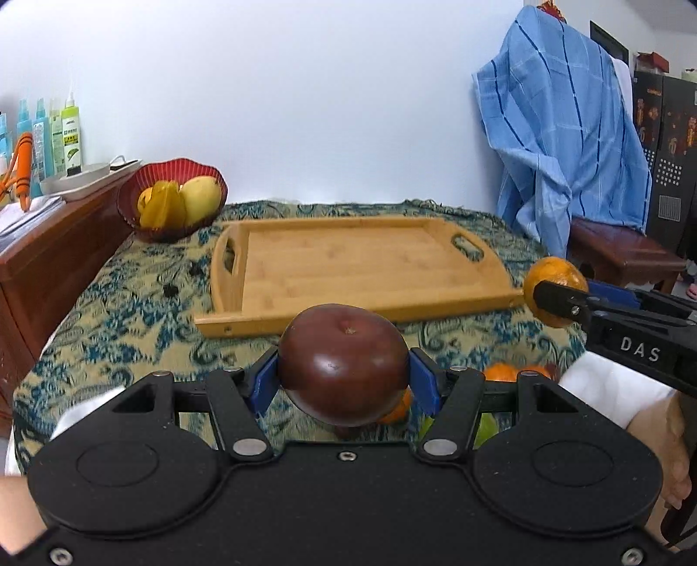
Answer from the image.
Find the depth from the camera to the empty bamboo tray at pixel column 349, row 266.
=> About 420 millimetres
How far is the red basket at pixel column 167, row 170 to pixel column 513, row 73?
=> About 887 millimetres
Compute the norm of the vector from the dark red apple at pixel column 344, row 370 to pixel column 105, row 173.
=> About 637 millimetres
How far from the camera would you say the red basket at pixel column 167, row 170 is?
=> About 589 millimetres
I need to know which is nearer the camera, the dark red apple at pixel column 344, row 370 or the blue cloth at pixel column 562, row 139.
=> The dark red apple
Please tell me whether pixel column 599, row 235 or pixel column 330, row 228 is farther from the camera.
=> Pixel column 599, row 235
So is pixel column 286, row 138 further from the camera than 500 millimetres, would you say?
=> Yes
